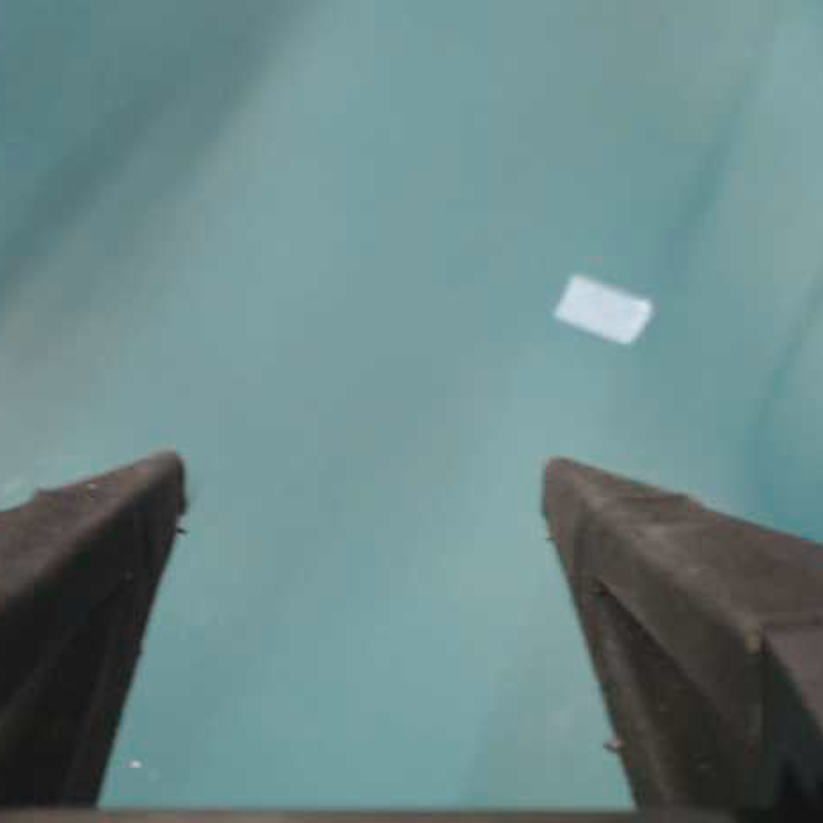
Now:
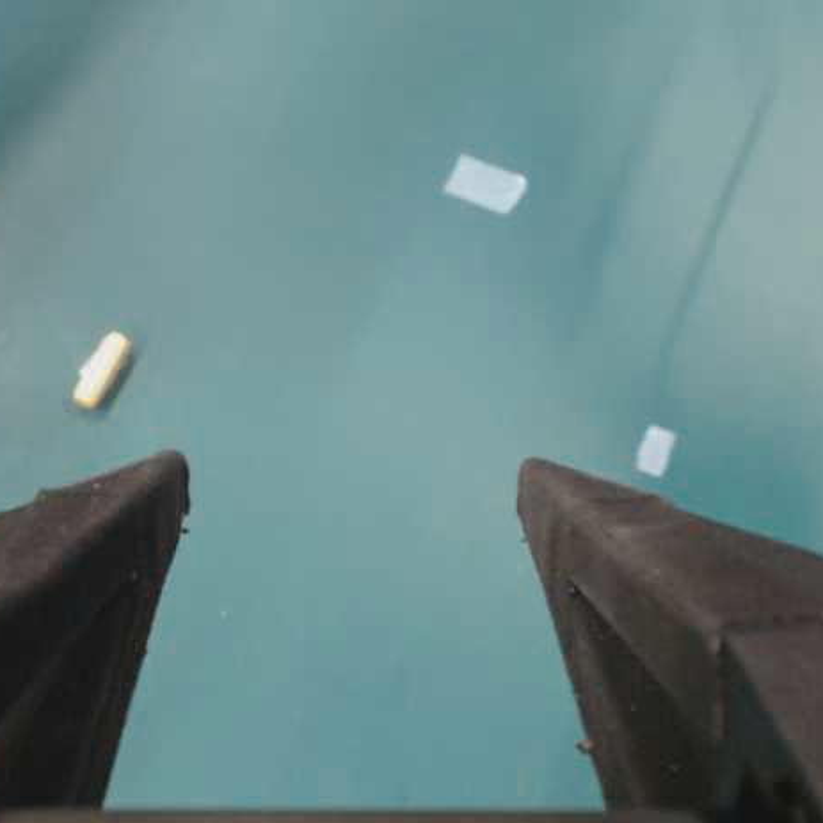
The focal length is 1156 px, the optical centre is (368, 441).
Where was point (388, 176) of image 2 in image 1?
[489, 299]
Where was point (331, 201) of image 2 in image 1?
[423, 326]
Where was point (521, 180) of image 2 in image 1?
[644, 306]
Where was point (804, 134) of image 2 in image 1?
out of view
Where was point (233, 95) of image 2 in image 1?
[309, 205]
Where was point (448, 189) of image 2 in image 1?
[559, 314]
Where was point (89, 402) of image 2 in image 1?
hidden
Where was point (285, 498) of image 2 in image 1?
[370, 686]
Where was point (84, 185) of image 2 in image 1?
[133, 302]
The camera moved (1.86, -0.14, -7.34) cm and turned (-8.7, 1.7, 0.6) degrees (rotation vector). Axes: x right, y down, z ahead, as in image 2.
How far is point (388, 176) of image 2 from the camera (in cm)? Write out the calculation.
Match in image 1: (489, 299)
Lens distortion: small
With the camera's turn undone = (489, 299) rotated by (8.7, -1.7, -0.6) degrees = (455, 115)
Shift in x = 455 - 388 = 67 px
Pixels from centre = 455 - 368 = 87 px
Depth = (focal length * move right - pixels from centre * move ahead) / shift = (1156 * 1.86 - 87 * (-7.34)) / 67 = (2150.16 - (-638.58)) / 67 = 2788.74 / 67 = 41.6 cm
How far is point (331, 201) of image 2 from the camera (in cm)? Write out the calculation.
Match in image 1: (423, 326)
Lens distortion: small
With the camera's turn undone = (423, 326) rotated by (8.7, -1.7, -0.6) degrees = (387, 144)
Shift in y = 144 - 201 = -57 px
Pixels from centre = 144 - 441 = -297 px
Depth = (focal length * move down - pixels from centre * move ahead) / shift = (1156 * (-0.14) - (-297) * (-7.34)) / (-57) = (-161.84 - 2179.98) / (-57) = -2341.82 / (-57) = 41.1 cm
